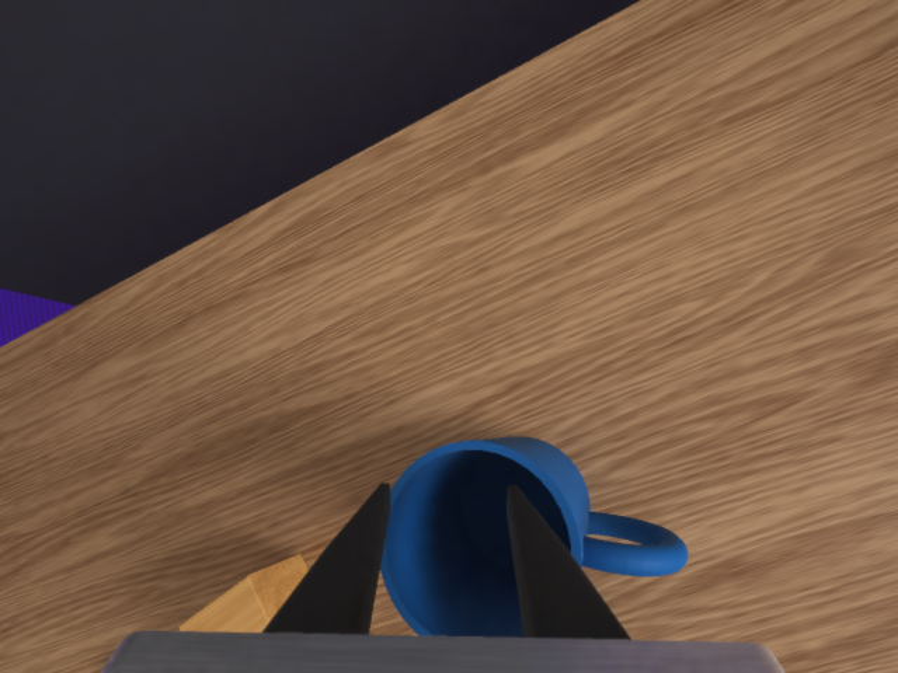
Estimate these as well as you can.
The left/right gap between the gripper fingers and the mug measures 1 centimetre to the right.
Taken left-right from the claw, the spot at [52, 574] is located 27 centimetres to the left.
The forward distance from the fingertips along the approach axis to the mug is 8 centimetres.
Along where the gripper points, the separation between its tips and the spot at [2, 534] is 15 centimetres.
